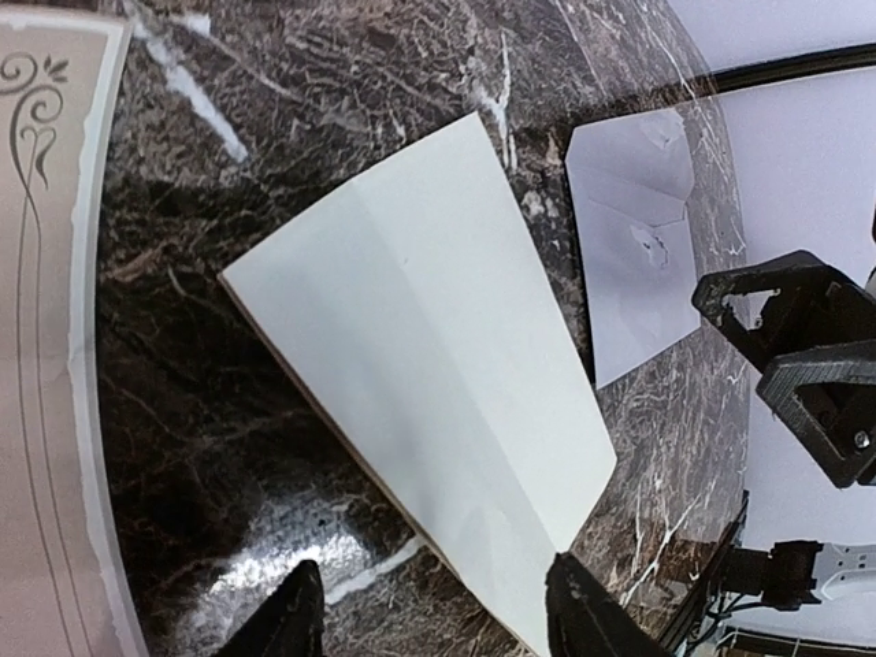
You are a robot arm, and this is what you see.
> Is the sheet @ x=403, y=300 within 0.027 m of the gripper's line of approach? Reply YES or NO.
NO
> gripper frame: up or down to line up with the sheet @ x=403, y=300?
up
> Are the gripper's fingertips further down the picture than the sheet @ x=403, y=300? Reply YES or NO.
YES
